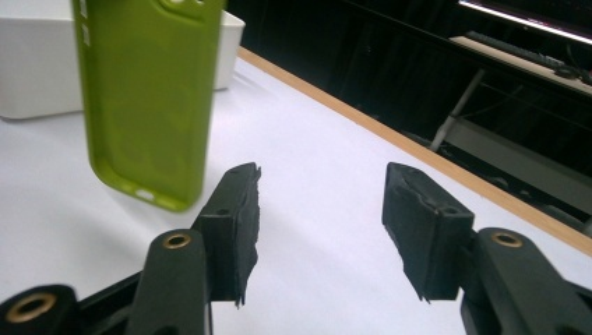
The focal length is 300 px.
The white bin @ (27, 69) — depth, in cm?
26 centimeters
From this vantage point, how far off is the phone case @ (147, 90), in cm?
16 centimeters
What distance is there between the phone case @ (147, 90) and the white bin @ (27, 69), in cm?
18 centimeters
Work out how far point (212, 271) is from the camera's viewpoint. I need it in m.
0.07 meters
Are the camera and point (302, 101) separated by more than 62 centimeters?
no
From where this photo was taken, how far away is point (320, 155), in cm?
37 centimeters
